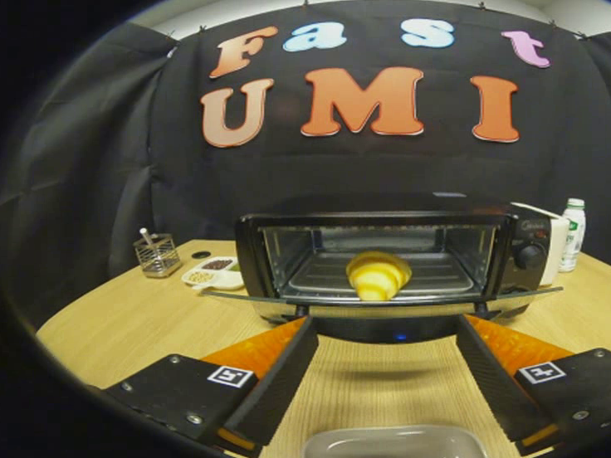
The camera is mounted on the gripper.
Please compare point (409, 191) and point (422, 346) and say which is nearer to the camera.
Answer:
Point (422, 346)
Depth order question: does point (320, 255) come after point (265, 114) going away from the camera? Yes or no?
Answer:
No
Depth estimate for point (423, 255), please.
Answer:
16.2 inches
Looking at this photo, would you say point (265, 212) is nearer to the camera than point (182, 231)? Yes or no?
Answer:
Yes
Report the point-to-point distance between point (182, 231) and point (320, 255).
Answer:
31.3 inches
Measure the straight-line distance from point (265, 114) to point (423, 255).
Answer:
26.9 inches
